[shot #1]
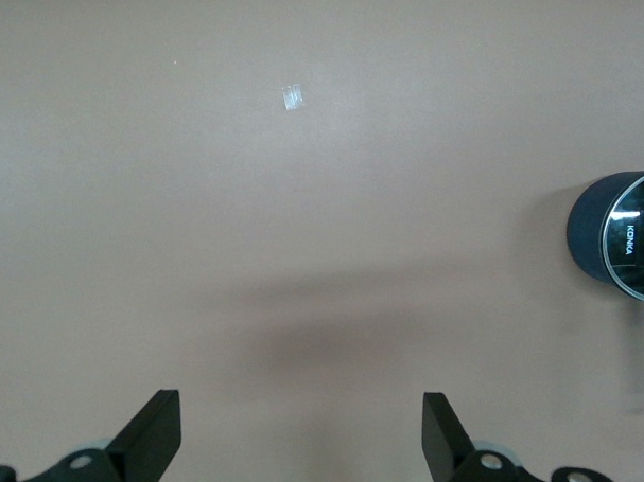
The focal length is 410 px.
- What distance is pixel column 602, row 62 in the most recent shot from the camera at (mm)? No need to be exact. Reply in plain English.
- Maybe 536mm.
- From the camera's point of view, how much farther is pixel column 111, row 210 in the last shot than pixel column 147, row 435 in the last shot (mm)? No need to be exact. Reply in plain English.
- By about 455mm.
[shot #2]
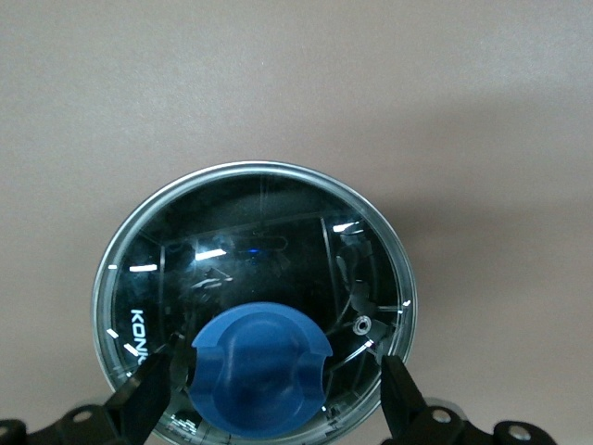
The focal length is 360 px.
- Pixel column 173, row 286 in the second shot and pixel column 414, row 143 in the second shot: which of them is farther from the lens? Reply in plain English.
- Pixel column 414, row 143 in the second shot is the farther one.
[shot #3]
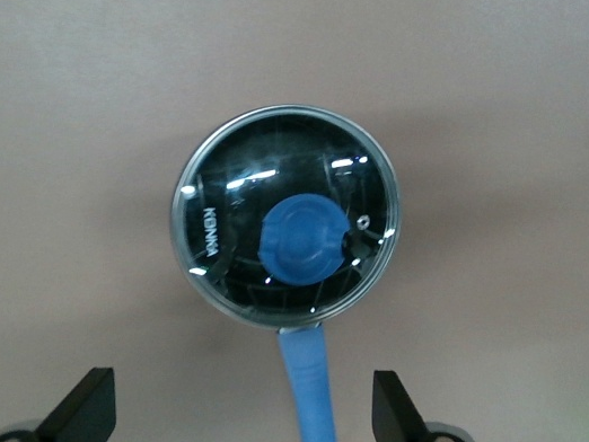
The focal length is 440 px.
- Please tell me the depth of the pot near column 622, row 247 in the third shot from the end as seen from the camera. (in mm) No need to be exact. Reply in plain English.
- Close to 541mm.
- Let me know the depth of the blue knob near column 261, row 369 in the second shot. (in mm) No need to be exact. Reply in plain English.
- Somewhere near 150mm.
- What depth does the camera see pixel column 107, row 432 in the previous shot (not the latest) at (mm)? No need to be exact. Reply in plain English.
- 95mm, roughly.
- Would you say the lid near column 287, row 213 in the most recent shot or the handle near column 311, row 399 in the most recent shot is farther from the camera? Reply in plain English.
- The handle is further away.
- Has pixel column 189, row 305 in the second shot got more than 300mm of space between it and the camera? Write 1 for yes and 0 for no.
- 0
